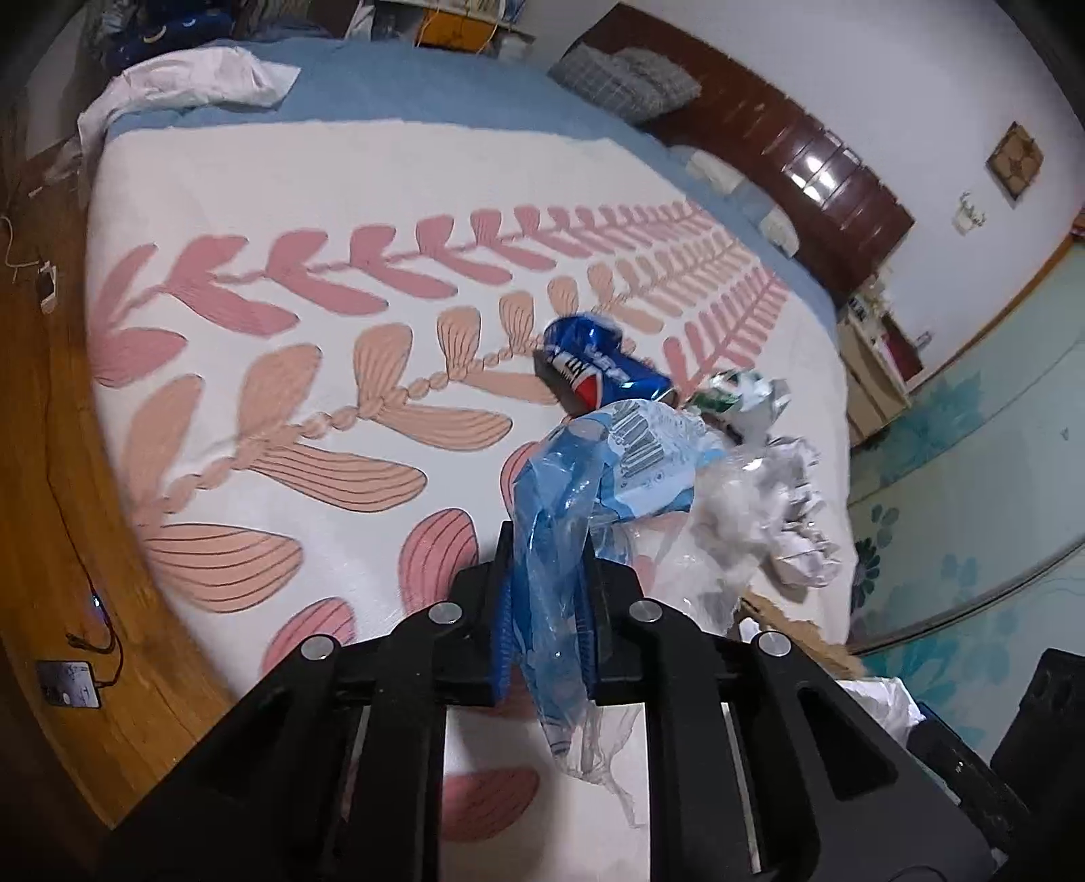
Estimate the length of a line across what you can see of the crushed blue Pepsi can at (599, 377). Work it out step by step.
Real span ≈ 4.7 cm
Edges: (577, 400), (625, 352)
Span in the image = √((625 - 577)² + (400 - 352)²) = 68 px
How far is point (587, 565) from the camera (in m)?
0.098
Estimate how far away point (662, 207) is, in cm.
72.8
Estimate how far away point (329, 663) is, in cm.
6.2
